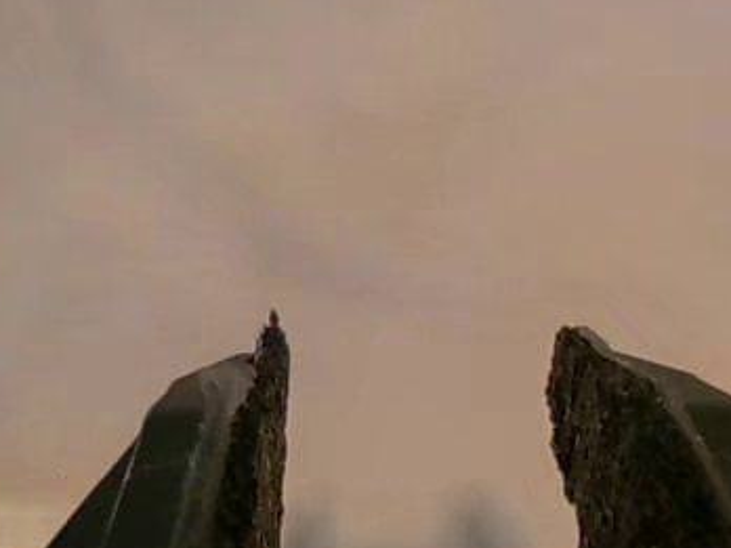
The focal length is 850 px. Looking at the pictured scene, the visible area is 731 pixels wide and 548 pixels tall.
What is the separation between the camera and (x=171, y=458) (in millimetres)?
72

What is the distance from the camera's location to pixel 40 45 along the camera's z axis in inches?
15.37

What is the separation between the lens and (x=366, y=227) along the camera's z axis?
0.257 metres

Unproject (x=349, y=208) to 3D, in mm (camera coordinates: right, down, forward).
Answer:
(-5, -19, 264)

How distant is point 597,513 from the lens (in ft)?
0.302

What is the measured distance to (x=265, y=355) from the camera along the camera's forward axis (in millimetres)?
90

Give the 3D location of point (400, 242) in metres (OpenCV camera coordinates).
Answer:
(0.010, -0.009, 0.249)

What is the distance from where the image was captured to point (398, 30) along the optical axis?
1.020 feet

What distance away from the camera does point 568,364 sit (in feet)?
0.352

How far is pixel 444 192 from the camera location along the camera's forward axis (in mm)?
256

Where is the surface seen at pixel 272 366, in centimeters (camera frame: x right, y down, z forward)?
(-1.0, 1.0, 8.9)

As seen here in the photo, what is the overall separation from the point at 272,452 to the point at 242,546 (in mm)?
16

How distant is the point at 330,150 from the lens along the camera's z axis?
0.929 ft
